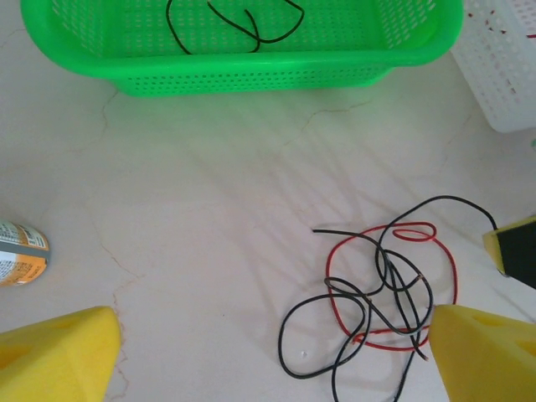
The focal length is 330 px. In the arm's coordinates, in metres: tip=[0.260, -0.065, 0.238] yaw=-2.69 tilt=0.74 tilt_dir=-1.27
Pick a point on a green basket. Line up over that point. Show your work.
Green basket: at (348, 42)
Where the gripper would land: (242, 304)
Offset right in the picture ≈ 0.123 m
Offset up in the picture ≈ 0.294 m
Picture right, in the arm's axes = (cos(yaw), sin(yaw)) = (cos(-2.69), sin(-2.69)) = (-0.900, -0.436)
Picture up, in the arm's axes = (-sin(yaw), cos(yaw)) = (0.436, -0.900)
Move = offset right × picture right + offset up × picture up = 0.123 × (-0.900, -0.436) + 0.294 × (0.436, -0.900) = (0.017, -0.318) m
Target = tip + move = (0.260, -0.065) + (0.017, -0.318) = (0.277, -0.383) m
Distance to move = √(0.017² + (-0.318)²) = 0.318 m
Lined up before moving (within 0.02 m)? 0.318 ≥ 0.02, so no
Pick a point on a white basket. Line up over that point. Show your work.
White basket: at (494, 52)
Where the gripper would land: (242, 304)
Offset right in the picture ≈ 0.252 m
Offset up in the picture ≈ 0.241 m
Picture right, in the arm's axes = (cos(yaw), sin(yaw)) = (cos(-2.69), sin(-2.69)) = (-0.900, -0.436)
Picture up, in the arm's axes = (-sin(yaw), cos(yaw)) = (0.436, -0.900)
Move = offset right × picture right + offset up × picture up = 0.252 × (-0.900, -0.436) + 0.241 × (0.436, -0.900) = (-0.122, -0.327) m
Target = tip + move = (0.260, -0.065) + (-0.122, -0.327) = (0.138, -0.392) m
Distance to move = √((-0.122)² + (-0.327)²) = 0.349 m
Lined up before moving (within 0.02 m)? 0.349 ≥ 0.02, so no
